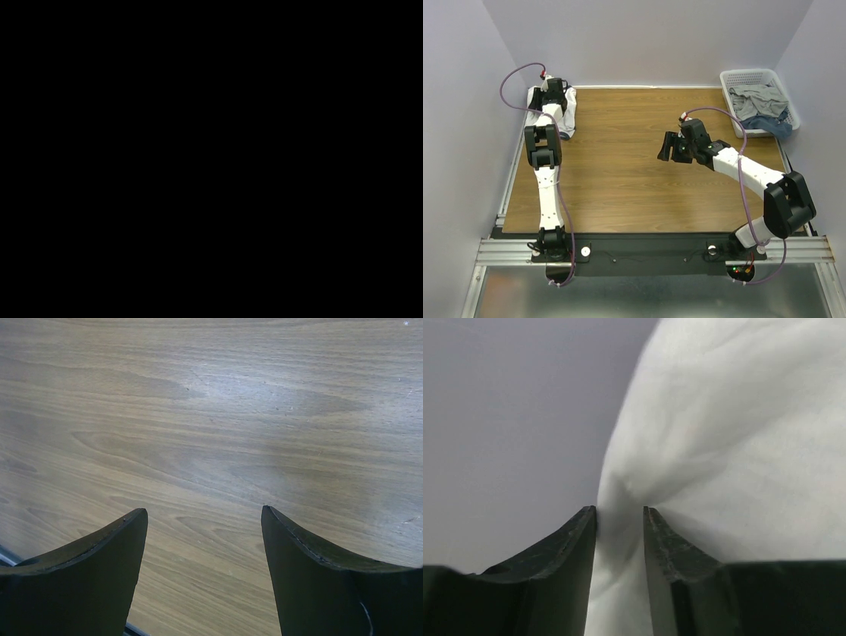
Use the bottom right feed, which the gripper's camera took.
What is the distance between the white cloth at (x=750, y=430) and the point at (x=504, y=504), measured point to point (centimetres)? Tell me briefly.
Going straight from the white cloth at (x=750, y=430) to the point at (x=504, y=504) covers 14.0 centimetres.
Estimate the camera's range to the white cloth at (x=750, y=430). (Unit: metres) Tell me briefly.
The white cloth at (x=750, y=430) sits 0.132 metres from the camera.
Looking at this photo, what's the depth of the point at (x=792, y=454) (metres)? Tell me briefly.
Measured from the camera, the point at (x=792, y=454) is 0.123 metres away.
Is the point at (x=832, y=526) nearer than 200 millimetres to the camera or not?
yep
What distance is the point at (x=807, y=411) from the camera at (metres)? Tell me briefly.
Looking through the camera, the point at (x=807, y=411) is about 0.124 metres away.
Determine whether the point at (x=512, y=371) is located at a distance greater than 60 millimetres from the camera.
yep
